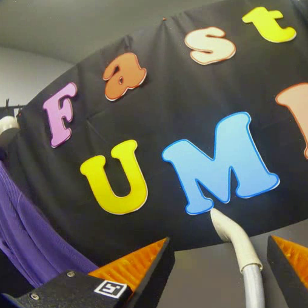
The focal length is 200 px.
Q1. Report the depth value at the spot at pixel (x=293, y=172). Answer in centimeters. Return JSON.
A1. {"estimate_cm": 52.5}

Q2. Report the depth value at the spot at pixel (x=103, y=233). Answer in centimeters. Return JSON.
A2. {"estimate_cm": 79.8}

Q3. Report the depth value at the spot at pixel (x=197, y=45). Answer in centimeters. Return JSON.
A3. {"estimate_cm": 69.7}

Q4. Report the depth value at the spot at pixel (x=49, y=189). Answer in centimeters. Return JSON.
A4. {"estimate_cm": 90.3}

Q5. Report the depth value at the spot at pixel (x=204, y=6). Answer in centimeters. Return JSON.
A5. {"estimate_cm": 70.7}

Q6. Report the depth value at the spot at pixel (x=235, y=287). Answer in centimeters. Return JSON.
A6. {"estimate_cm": 24.3}

